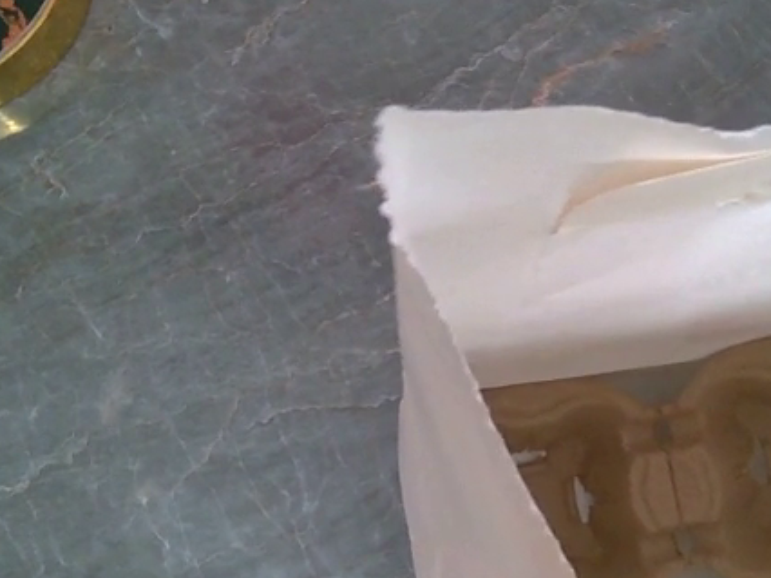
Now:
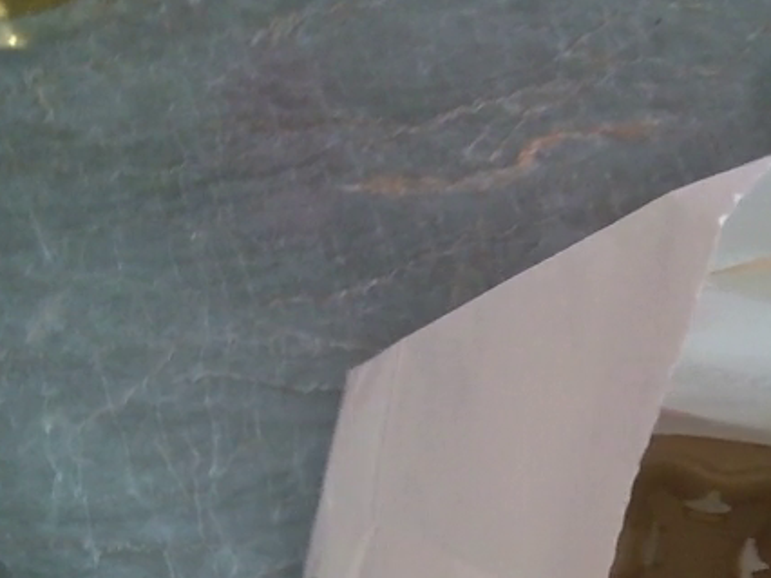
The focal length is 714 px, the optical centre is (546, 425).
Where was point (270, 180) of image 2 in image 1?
[287, 200]
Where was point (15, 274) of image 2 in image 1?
[74, 360]
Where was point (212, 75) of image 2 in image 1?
[203, 107]
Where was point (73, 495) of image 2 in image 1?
[183, 560]
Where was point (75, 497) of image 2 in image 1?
[186, 561]
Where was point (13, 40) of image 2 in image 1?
[13, 126]
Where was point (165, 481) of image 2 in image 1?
[264, 526]
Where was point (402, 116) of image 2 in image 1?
[401, 96]
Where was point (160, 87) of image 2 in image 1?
[157, 135]
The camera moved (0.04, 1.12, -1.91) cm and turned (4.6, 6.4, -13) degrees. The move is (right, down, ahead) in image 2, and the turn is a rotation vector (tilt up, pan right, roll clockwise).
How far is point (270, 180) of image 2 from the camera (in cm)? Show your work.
Same point in image 1: (287, 200)
Lens distortion: small
With the camera's turn undone = (287, 200) rotated by (-4.6, -6.4, 13) degrees = (254, 191)
Shift in x = 254 - 270 = -16 px
Pixels from centre = 254 - 546 = -292 px
Depth = (focal length * move right - pixels from centre * move ahead) / shift = (714 * 0.04 - (-292) * (-1.91)) / (-16) = (28.56 - 557.72) / (-16) = -529.16 / (-16) = 33.1 cm
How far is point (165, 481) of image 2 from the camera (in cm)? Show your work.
Same point in image 1: (264, 526)
Lens distortion: small
With the camera's turn undone = (264, 526) rotated by (-4.6, -6.4, 13) degrees = (140, 512)
Shift in y = 512 - 481 = 31 px
Pixels from centre = 512 - 425 = 87 px
Depth = (focal length * move down - pixels from centre * move ahead) / shift = (714 * 1.12 - 87 * (-1.91)) / 31 = (799.68 - (-166.17)) / 31 = 965.85 / 31 = 31.2 cm
